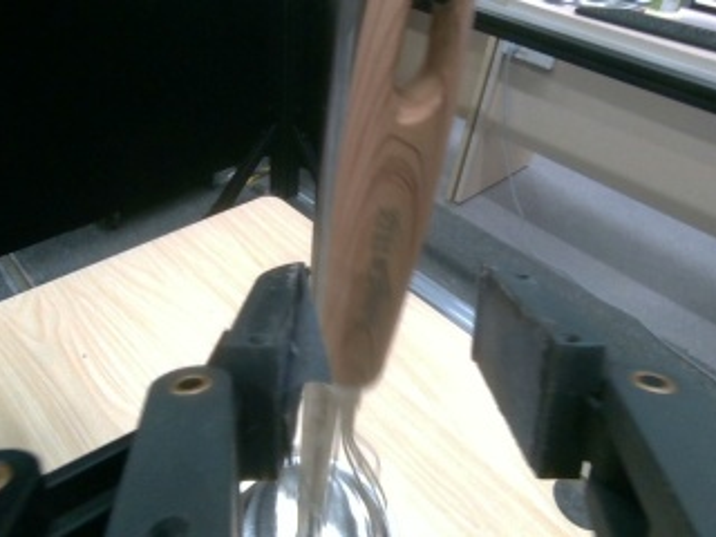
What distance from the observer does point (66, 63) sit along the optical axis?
1.072 metres

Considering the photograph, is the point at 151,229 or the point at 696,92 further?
the point at 151,229

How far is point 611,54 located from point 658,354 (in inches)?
40.19

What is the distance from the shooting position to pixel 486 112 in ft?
5.833

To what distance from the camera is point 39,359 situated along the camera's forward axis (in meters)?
0.466

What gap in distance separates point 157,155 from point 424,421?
121.0cm

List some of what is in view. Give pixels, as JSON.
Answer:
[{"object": "handle", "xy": [379, 191]}]

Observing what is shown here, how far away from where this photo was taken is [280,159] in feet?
5.467

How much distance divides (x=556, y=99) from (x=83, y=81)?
137.1cm

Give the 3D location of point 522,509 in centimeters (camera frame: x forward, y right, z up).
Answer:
(42.0, 14.1, -20.7)

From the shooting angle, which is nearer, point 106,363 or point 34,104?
point 106,363

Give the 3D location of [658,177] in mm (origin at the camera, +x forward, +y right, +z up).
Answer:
(1489, 915, 276)

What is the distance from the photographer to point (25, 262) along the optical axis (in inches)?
55.89

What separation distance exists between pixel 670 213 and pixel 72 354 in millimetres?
1647

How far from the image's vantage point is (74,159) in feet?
3.952

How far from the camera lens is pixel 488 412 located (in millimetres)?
487

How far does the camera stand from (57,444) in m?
0.408

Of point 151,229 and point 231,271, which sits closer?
point 231,271
